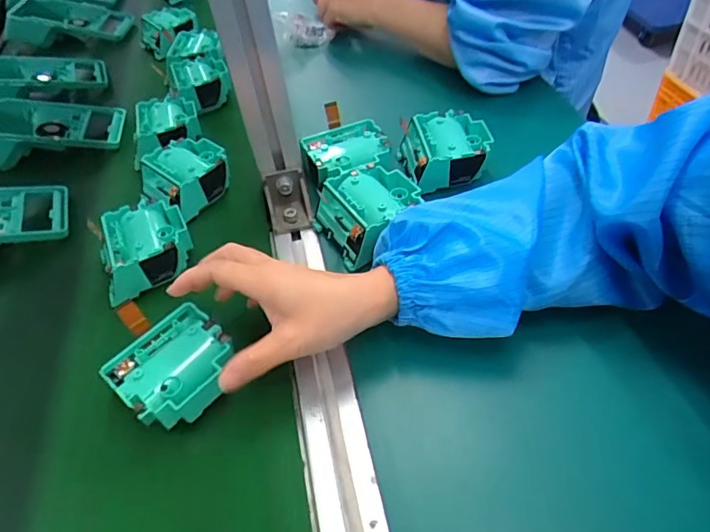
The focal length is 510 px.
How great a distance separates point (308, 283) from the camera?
322 mm

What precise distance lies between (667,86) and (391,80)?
90.1 cm

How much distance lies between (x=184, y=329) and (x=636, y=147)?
339 mm

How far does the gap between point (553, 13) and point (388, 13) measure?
0.227 m

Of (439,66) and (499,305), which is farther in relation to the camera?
(439,66)

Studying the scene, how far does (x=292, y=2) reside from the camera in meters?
0.880

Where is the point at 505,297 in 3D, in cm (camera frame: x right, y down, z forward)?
(9.3, 1.9, 31.4)

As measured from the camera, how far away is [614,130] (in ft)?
1.242

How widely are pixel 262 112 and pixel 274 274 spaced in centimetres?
16.7

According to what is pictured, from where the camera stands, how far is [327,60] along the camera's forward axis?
0.693 metres

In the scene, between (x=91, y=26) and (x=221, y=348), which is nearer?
(x=221, y=348)

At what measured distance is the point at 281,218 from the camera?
0.458m

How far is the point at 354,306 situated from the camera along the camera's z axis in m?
0.321

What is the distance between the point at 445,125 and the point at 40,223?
0.427 meters

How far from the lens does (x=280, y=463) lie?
34.8 centimetres

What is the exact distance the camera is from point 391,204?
0.412m

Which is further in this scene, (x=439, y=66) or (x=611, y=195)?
(x=439, y=66)

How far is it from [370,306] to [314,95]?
1.498 feet

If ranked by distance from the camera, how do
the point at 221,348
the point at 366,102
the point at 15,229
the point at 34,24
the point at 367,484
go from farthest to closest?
the point at 34,24 → the point at 366,102 → the point at 15,229 → the point at 221,348 → the point at 367,484

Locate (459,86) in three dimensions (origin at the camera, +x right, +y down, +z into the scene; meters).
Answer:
(0.128, -0.220, 0.619)

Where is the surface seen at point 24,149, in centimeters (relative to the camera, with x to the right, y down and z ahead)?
(-37.9, -13.4, 58.1)

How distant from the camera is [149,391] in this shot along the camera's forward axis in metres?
0.322

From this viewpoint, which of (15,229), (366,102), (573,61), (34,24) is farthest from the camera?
(34,24)
